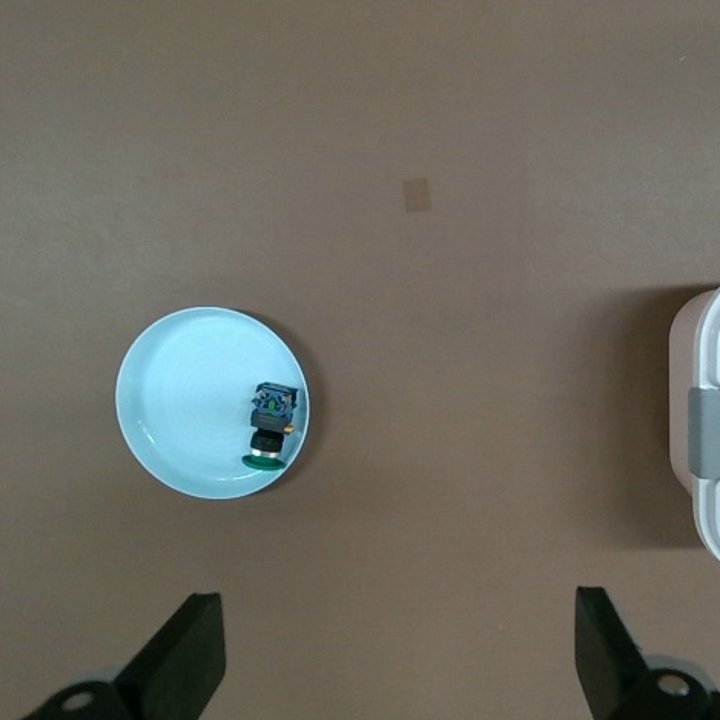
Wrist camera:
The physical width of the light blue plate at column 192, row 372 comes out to 18 centimetres.
